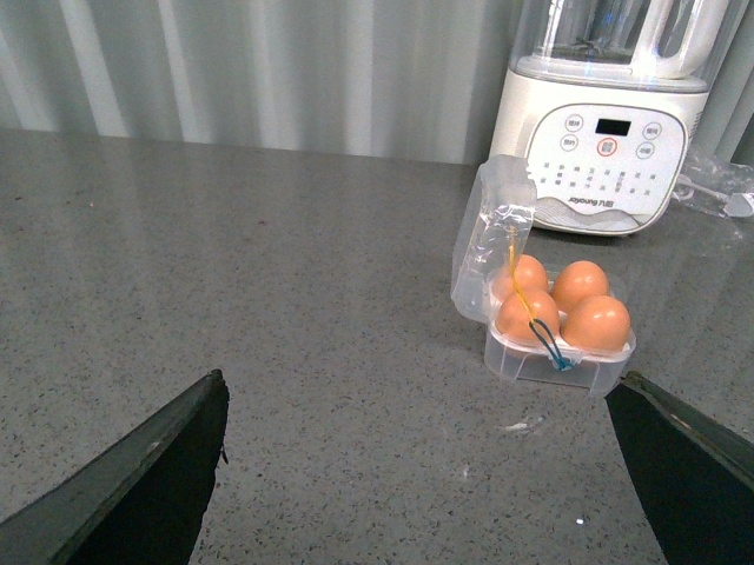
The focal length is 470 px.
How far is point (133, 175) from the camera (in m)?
0.649
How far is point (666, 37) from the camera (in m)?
0.467
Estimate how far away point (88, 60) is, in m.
0.744
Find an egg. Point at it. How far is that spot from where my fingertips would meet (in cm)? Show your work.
Where the fingertips would meet: pixel (417, 388), depth: about 10.2 cm
Egg: pixel (597, 324), depth: about 30.7 cm
Forward = object depth - fingertip depth = 30.7 - 10.2 = 20.5 cm
Right of the fingertips: about 13.6 cm
Down from the fingertips: about 0.1 cm
Straight-line distance = sqrt(forward^2 + right^2 + down^2) = sqrt(20.5^2 + 13.6^2 + 0.1^2) = 24.6 cm
